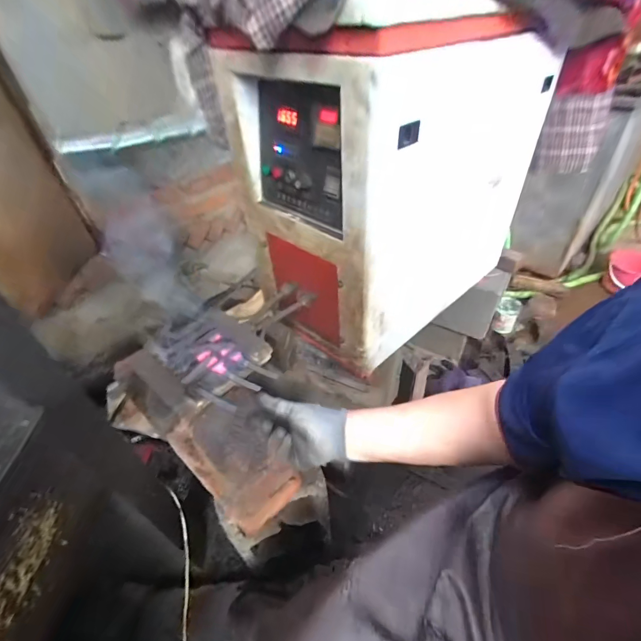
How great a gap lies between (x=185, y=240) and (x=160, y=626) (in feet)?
3.84

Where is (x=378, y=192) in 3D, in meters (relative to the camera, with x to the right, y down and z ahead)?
(0.084, -0.181, 0.512)

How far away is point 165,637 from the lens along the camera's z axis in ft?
2.19

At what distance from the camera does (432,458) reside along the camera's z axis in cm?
40.5

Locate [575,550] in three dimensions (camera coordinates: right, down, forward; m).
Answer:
(0.155, 0.140, 0.194)

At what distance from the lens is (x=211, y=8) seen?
0.50m

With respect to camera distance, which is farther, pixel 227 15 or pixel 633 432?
pixel 227 15

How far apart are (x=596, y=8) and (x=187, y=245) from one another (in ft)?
4.15

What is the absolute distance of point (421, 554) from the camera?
365 millimetres

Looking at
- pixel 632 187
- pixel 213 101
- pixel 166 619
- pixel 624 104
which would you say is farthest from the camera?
pixel 632 187

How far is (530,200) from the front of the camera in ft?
4.69

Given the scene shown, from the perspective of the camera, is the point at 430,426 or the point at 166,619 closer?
the point at 430,426

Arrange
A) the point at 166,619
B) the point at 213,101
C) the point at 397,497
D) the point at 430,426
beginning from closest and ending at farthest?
the point at 430,426 < the point at 213,101 < the point at 166,619 < the point at 397,497

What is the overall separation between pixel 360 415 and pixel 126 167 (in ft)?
3.75

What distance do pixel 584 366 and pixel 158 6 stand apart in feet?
4.86

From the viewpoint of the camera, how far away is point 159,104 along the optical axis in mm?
1338

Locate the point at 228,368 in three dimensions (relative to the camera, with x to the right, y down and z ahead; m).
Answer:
(-0.151, 0.082, 0.577)

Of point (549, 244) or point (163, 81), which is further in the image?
point (549, 244)

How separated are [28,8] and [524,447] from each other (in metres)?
1.68

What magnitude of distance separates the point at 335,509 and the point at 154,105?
149.4 centimetres

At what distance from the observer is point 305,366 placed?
77.7cm

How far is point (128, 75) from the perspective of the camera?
125.0 centimetres

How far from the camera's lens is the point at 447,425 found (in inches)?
15.55
